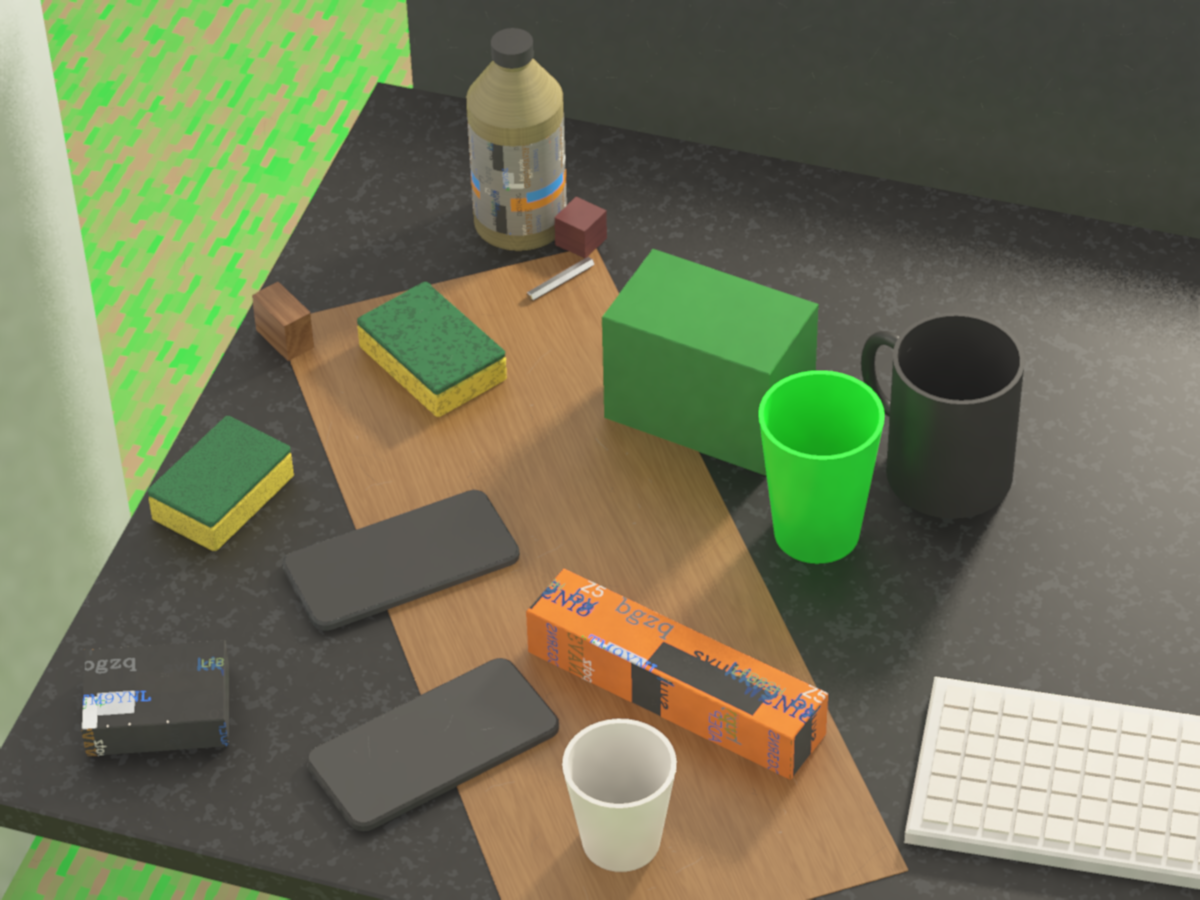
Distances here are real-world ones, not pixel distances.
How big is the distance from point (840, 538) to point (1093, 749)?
9.24 inches

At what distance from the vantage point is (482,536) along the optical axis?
7.450 ft

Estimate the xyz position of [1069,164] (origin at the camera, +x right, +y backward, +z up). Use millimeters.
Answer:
(365, -2596, 222)

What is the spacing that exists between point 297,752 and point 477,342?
0.366m

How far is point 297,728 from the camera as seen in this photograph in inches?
85.35

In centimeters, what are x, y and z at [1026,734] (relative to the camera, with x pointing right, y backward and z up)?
(27.3, -213.5, -18.2)

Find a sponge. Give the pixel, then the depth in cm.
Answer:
(220,482), 228.2 cm

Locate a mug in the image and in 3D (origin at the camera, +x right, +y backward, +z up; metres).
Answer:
(945, 435), at (0.231, -2.230, 0.010)

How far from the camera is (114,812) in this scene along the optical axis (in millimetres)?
2122

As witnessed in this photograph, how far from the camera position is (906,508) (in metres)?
2.294

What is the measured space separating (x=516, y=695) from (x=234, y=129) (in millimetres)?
1712

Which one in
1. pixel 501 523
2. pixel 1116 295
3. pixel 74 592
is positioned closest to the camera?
pixel 501 523

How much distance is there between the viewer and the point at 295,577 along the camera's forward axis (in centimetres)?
224.8

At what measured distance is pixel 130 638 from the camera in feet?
7.299

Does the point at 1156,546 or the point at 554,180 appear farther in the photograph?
the point at 554,180

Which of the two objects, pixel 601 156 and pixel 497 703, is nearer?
pixel 497 703

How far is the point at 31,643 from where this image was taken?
2.960 meters

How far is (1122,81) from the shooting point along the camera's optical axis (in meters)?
2.523

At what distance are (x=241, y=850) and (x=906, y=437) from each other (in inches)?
20.78
